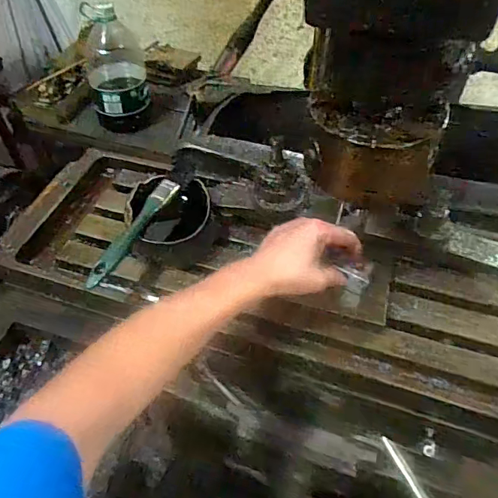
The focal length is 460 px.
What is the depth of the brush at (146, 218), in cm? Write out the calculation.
Opposite edges: (191, 156), (91, 289)
Actual size across the view ~ 19.1 cm
Size in the image = sqrt((191 - 91)**2 + (289 - 156)**2) = 166 px
Depth = focal length * actual size / size in the image = 460 * 19.1 / 166 = 52.9 cm
